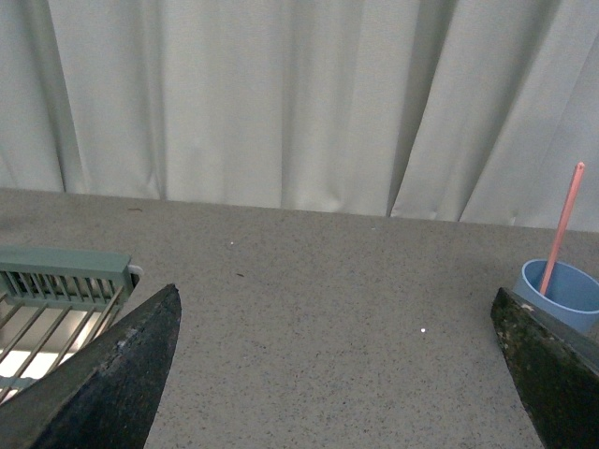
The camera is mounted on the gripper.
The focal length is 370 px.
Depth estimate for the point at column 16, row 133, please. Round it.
Depth: 62 centimeters.
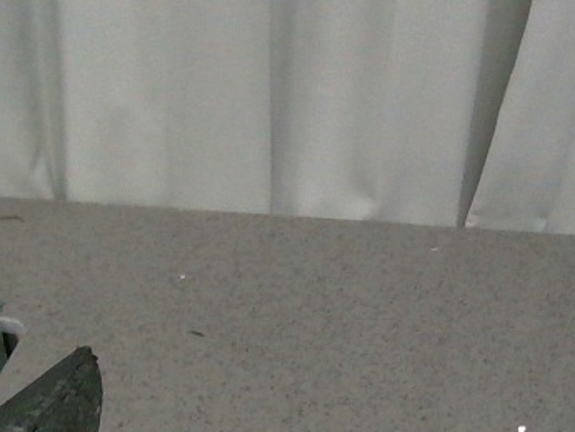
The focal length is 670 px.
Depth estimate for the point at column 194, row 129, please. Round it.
Depth: 63 centimeters.
